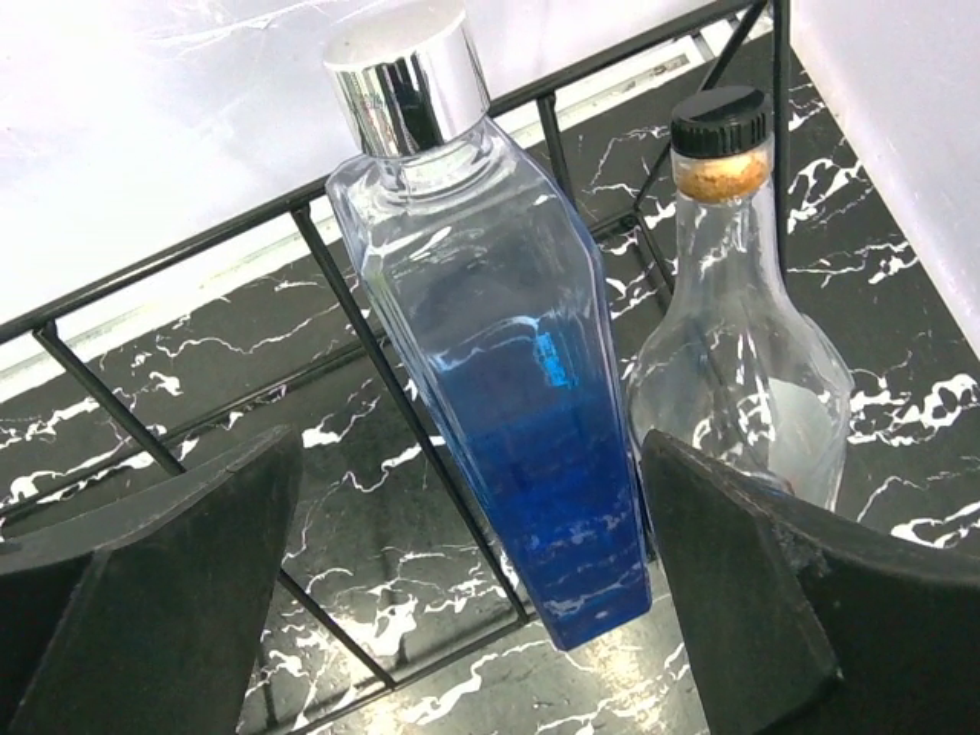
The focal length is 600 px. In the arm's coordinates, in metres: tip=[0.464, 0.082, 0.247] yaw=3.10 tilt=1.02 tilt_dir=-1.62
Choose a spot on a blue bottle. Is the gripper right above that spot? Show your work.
Blue bottle: pixel (478, 264)
Where the gripper would land: (469, 449)
Error right in the picture ~ 0.001 m
Error up in the picture ~ 0.042 m
Picture right, in the arm's axes = (cos(yaw), sin(yaw)) = (cos(3.10), sin(3.10)) = (-0.999, 0.042)
Picture up, in the arm's axes = (-sin(yaw), cos(yaw)) = (-0.042, -0.999)
Move = error right * picture right + error up * picture up = 0.001 * (-0.999, 0.042) + 0.042 * (-0.042, -0.999) = (-0.003, -0.042) m
Target = tip + move = (0.464, 0.082) + (-0.003, -0.042) = (0.461, 0.040) m
Distance to move = sqrt((-0.003)**2 + (-0.042)**2) = 0.042 m
Lined up (within 0.02 m)? 0.042 >= 0.02, so no
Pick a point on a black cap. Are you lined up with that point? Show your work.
Black cap: pixel (715, 123)
Where the gripper would land: (469, 449)
Error right in the picture ~ 0.069 m
Error up in the picture ~ 0.092 m
Picture right, in the arm's axes = (cos(yaw), sin(yaw)) = (cos(3.10), sin(3.10)) = (-0.999, 0.042)
Picture up, in the arm's axes = (-sin(yaw), cos(yaw)) = (-0.042, -0.999)
Move = error right * picture right + error up * picture up = 0.069 * (-0.999, 0.042) + 0.092 * (-0.042, -0.999) = (-0.073, -0.089) m
Target = tip + move = (0.464, 0.082) + (-0.073, -0.089) = (0.391, -0.007) m
Distance to move = sqrt((-0.073)**2 + (-0.089)**2) = 0.115 m
Lined up (within 0.02 m)? 0.115 >= 0.02, so no
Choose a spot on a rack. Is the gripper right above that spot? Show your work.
Rack: pixel (39, 322)
Where the gripper would land: (469, 449)
Error right in the picture ~ -0.129 m
Error up in the picture ~ 0.035 m
Picture right, in the arm's axes = (cos(yaw), sin(yaw)) = (cos(3.10), sin(3.10)) = (-0.999, 0.042)
Picture up, in the arm's axes = (-sin(yaw), cos(yaw)) = (-0.042, -0.999)
Move = error right * picture right + error up * picture up = -0.129 * (-0.999, 0.042) + 0.035 * (-0.042, -0.999) = (0.127, -0.040) m
Target = tip + move = (0.464, 0.082) + (0.127, -0.040) = (0.591, 0.042) m
Distance to move = sqrt(0.127**2 + (-0.040)**2) = 0.133 m
Lined up (within 0.02 m)? 0.133 >= 0.02, so no
